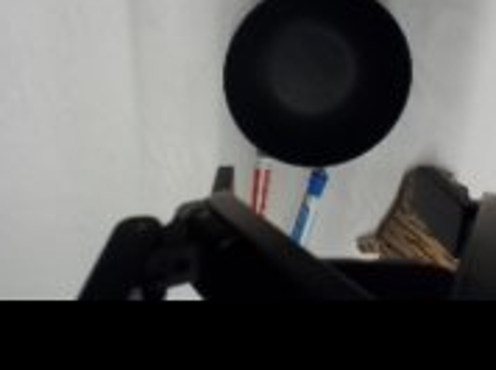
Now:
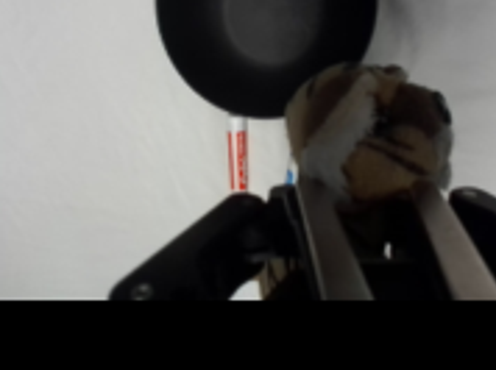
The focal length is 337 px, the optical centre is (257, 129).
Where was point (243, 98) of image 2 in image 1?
[284, 146]
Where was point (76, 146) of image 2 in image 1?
[100, 171]
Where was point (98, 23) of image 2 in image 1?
[144, 61]
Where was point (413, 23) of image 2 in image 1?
[420, 95]
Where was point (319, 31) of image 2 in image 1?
[346, 93]
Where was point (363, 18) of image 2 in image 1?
[392, 93]
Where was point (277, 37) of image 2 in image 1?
[310, 93]
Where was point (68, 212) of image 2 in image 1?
[79, 234]
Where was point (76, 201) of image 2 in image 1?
[91, 223]
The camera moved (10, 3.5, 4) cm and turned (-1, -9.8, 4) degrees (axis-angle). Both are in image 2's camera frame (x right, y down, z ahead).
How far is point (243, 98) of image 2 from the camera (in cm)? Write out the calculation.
Match in image 1: (284, 146)
Lens distortion: small
Without the rotation = (284, 146) rotated by (1, 9.8, -4) degrees = (344, 136)
Parallax in x = 344 - 243 = 101 px
Pixels from centre = 344 - 257 = 87 px
Depth = (focal length · move right - pixels from centre · move ahead) / parallax = (337 · 10 - 87 · 4) / 101 = (3370 - 348) / 101 = 3022 / 101 = 29.9 cm
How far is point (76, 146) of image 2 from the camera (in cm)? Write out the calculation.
Match in image 1: (100, 171)
Lens distortion: small
Without the rotation = (100, 171) rotated by (1, 9.8, -4) degrees = (169, 171)
Parallax in x = 169 - 76 = 93 px
Pixels from centre = 169 - 257 = -88 px
Depth = (focal length · move right - pixels from centre · move ahead) / parallax = (337 · 10 - (-88) · 4) / 93 = (3370 - (-352)) / 93 = 3722 / 93 = 40.0 cm
